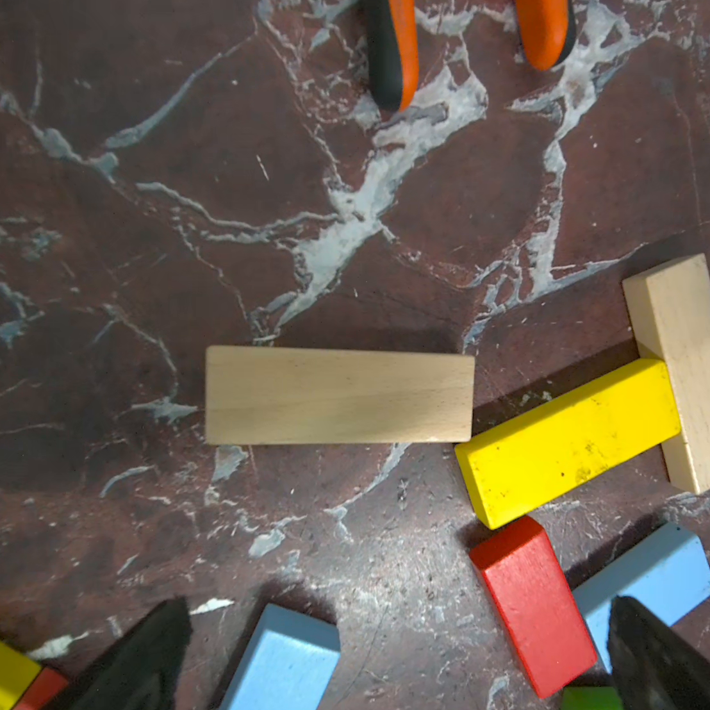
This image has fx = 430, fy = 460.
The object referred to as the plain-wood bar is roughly 4 inches long.
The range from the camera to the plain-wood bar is 6 inches.
